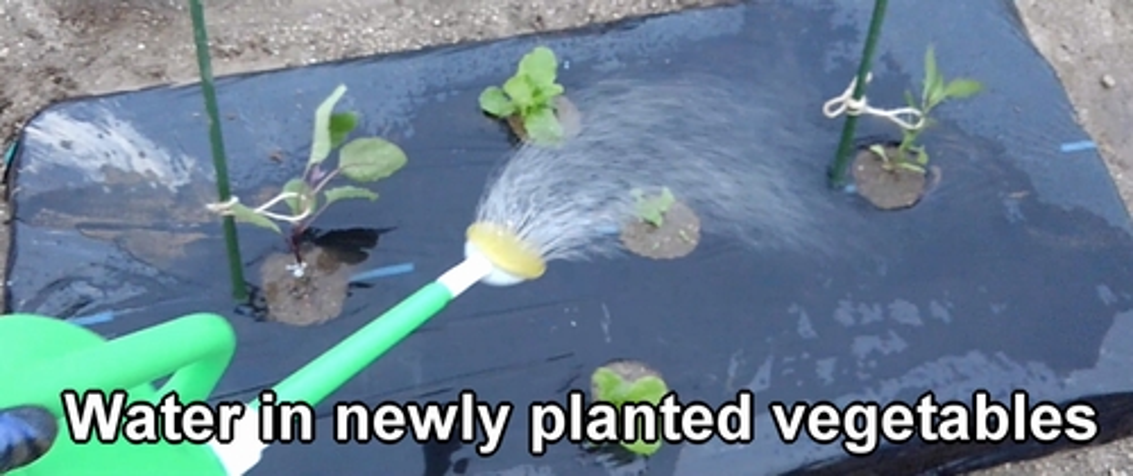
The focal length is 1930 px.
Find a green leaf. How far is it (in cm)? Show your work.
Location: (325, 128)
Endpoints: (313, 164), (341, 85)
Size in the image = √((341 - 313)² + (164 - 85)²) = 84 px
Physical size ≈ 8.5 cm
Distance = focal length × physical size / size in the image = 1930 × 8.5 / 84 = 195.3 cm
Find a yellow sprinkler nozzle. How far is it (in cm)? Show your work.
Location: (506, 250)
Endpoints: (470, 227), (542, 275)
Size in the image = √((542 - 470)² + (275 - 227)²) = 87 px
Physical size ≈ 8.9 cm
Distance = focal length × physical size / size in the image = 1930 × 8.9 / 87 = 197.4 cm
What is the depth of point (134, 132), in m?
2.124
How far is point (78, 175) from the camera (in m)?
2.080
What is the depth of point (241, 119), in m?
2.147
